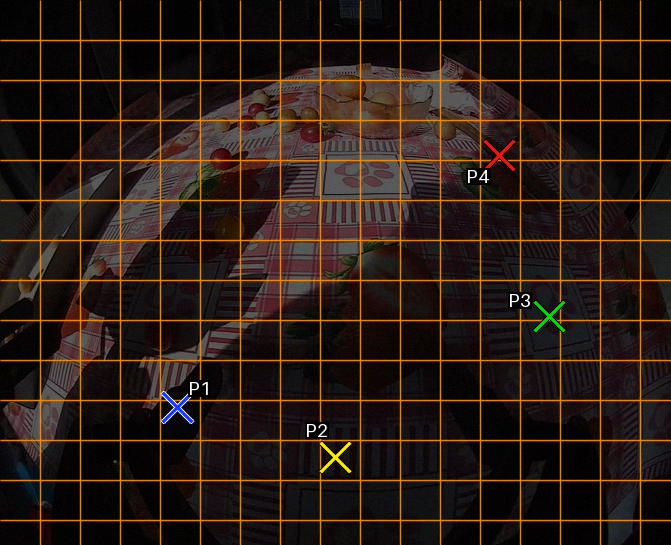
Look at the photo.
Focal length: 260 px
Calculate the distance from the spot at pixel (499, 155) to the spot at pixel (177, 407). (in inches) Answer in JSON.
{"estimate_in": 12.9}
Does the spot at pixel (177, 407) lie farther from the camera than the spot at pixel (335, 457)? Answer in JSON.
{"estimate": false}
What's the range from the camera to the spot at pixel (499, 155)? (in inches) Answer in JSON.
{"estimate_in": 8.2}
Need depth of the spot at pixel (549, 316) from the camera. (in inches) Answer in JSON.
{"estimate_in": 4.7}
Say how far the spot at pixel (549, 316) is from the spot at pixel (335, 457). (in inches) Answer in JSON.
{"estimate_in": 6.0}
